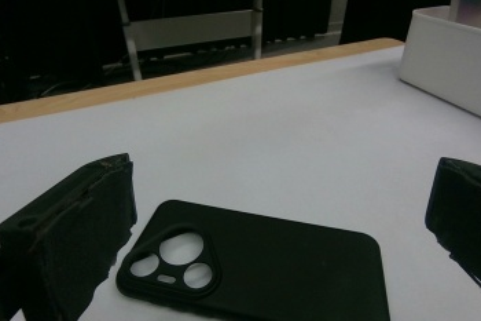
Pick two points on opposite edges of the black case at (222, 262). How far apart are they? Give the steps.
Actual size: about 16.1 cm
Edge pixels: (134, 247), (384, 291)
Apparent size = sqrt((384 - 134)^2 + (291 - 247)^2) = 254 px
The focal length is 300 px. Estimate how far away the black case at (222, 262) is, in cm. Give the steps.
Distance from the camera = focal length * actual size / apparent size = 300 * 16.1 / 254 = 19.0 cm
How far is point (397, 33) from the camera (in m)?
1.239
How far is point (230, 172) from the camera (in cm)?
27.7
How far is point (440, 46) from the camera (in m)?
0.379
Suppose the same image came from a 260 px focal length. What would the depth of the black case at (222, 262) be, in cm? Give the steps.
Distance from the camera = focal length * actual size / apparent size = 260 * 16.1 / 254 = 16.5 cm
